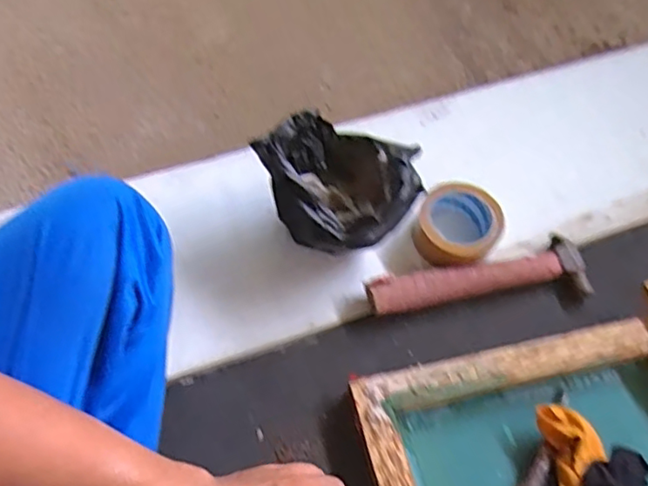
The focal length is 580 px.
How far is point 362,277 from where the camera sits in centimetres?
68.6

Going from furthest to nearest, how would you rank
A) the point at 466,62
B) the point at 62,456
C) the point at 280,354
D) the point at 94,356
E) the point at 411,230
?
the point at 466,62
the point at 411,230
the point at 280,354
the point at 94,356
the point at 62,456

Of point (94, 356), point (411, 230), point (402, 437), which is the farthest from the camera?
point (411, 230)

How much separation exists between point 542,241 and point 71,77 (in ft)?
2.306

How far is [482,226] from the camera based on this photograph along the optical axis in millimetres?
746

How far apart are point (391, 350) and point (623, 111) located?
476 mm

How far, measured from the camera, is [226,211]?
0.724 metres

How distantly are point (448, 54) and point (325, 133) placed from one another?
1.147 ft

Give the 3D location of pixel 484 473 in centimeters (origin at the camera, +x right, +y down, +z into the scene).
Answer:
(16.1, 23.2, 59.7)

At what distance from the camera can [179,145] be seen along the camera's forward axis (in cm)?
79.9

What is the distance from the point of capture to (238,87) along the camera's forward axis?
2.868ft

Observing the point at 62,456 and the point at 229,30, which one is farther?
the point at 229,30

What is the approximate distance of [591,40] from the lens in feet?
2.996

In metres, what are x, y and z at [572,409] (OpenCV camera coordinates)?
(0.257, 0.173, 0.617)

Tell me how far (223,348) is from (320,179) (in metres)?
0.224

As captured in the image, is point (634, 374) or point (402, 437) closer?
point (402, 437)

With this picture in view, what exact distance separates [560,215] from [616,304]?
139 millimetres

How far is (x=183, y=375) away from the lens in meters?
0.627

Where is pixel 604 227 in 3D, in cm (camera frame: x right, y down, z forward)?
(35.0, -1.9, 74.6)

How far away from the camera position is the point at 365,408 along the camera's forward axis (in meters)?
0.591

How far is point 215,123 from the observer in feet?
2.663

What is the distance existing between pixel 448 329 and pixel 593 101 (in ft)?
1.318

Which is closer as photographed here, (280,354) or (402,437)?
(402,437)
